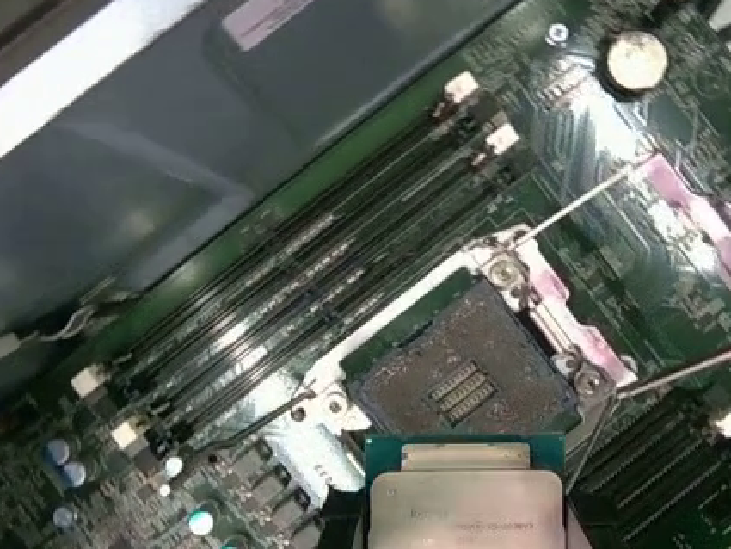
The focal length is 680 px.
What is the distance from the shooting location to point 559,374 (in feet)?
0.727

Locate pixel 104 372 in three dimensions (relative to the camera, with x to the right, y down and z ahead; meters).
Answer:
(-0.082, 0.031, 0.222)

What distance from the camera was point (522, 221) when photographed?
227 millimetres

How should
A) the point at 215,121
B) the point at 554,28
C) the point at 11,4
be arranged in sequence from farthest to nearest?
the point at 554,28, the point at 215,121, the point at 11,4

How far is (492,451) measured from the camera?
0.156m

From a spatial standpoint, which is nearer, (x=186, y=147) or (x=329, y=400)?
(x=186, y=147)

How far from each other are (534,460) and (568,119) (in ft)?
0.400

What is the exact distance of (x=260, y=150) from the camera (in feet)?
0.615

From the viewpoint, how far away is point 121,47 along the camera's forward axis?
8.2 centimetres

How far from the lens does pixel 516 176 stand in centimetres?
22.5

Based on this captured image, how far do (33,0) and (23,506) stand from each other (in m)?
0.208

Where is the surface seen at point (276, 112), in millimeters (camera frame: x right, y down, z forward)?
(-22, -40, 169)

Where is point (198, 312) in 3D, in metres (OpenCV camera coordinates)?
(-0.055, 0.012, 0.233)

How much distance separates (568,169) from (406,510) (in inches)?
5.08

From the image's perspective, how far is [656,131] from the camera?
0.223 metres

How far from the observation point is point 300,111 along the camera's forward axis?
181mm

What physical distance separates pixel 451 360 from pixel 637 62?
0.382 feet

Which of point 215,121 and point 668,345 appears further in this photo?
point 668,345

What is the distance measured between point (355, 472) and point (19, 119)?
174mm

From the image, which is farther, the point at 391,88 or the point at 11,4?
the point at 391,88

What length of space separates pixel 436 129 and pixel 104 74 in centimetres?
15.6

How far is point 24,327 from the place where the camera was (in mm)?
197

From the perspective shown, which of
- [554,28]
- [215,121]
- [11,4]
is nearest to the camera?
[11,4]
